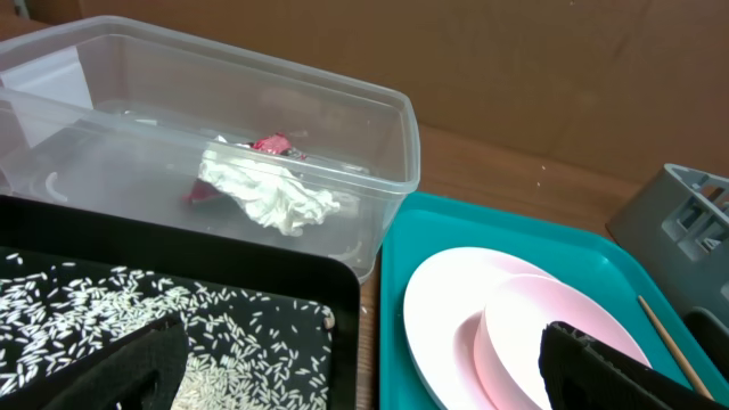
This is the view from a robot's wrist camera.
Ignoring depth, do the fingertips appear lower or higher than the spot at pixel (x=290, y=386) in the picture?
higher
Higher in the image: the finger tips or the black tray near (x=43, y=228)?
the black tray near (x=43, y=228)
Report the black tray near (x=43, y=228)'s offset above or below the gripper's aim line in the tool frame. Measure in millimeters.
50 down
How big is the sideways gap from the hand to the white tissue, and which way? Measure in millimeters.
57 left
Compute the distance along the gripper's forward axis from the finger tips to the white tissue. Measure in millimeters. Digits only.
173
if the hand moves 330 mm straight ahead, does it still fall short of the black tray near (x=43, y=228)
nope
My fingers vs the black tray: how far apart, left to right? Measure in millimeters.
217 left
